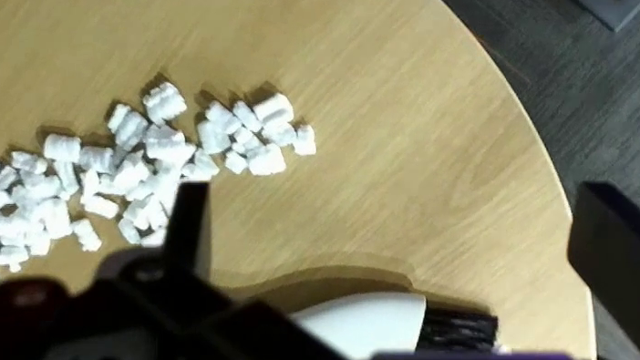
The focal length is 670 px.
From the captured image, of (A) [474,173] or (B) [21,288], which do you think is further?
(A) [474,173]

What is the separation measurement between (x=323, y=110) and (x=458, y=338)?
0.713 feet

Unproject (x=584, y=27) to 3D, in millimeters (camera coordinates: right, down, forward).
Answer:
(485, -282, 1262)

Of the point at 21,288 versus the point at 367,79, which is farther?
the point at 367,79

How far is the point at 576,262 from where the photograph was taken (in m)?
0.16

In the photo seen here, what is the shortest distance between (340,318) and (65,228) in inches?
9.73

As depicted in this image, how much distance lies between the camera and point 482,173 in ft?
1.81

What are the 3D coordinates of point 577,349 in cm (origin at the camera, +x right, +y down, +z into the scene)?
(21.2, 14.0, 58.9)

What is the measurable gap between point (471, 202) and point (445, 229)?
31mm

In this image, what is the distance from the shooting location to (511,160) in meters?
0.55

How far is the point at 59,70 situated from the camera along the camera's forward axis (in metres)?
0.54

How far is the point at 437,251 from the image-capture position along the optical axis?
571 mm

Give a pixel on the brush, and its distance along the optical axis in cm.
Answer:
[372,321], 55.6 cm

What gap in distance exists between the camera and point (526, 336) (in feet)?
1.93

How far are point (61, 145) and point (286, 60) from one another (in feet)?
0.66

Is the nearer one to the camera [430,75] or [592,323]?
[430,75]

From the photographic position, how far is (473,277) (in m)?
0.58

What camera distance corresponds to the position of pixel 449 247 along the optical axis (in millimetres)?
570
